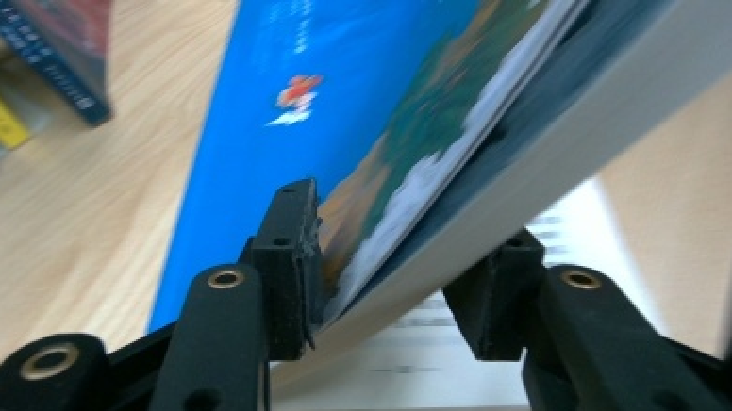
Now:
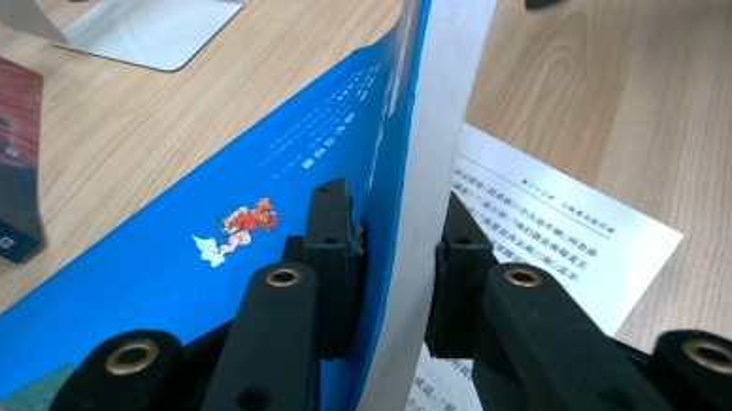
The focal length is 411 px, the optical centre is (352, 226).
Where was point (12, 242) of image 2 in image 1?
[89, 104]
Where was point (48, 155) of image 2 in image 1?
[116, 53]
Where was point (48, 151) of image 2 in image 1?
[116, 51]
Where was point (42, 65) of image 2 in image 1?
out of view
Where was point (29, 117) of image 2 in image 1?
[101, 23]
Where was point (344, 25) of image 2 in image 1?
out of view
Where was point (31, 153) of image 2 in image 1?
[102, 49]
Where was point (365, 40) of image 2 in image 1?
out of view
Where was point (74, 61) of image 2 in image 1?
out of view
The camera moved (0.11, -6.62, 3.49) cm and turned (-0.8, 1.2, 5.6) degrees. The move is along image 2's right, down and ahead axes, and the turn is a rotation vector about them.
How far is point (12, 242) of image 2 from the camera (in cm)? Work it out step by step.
In image 1: (89, 104)
Lens distortion: small
Without the rotation = (89, 104) rotated by (0.8, -1.2, -5.6) degrees = (64, 123)
Disparity in y = 123 - 242 = -119 px
Pixels from centre = 123 - 226 = -103 px
Depth = (focal length * move down - pixels from centre * move ahead) / disparity = (411 * (-6.62) - (-103) * 3.49) / (-119) = (-2720.82 - (-359.47)) / (-119) = -2361.35 / (-119) = 19.8 cm
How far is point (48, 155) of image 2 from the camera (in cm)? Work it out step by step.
In image 1: (116, 53)
Lens distortion: small
Without the rotation = (116, 53) rotated by (0.8, -1.2, -5.6) degrees = (87, 69)
Disparity in y = 69 - 155 = -86 px
Pixels from centre = 69 - 226 = -157 px
Depth = (focal length * move down - pixels from centre * move ahead) / disparity = (411 * (-6.62) - (-157) * 3.49) / (-86) = (-2720.82 - (-547.93)) / (-86) = -2172.89 / (-86) = 25.3 cm
